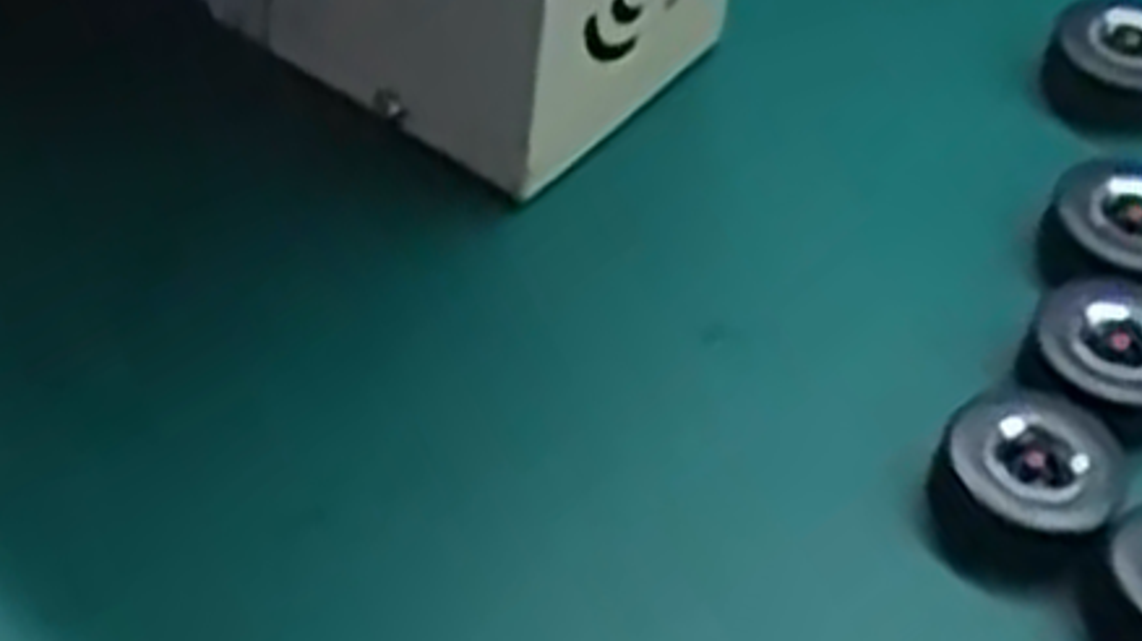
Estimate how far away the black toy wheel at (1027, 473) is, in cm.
43.0
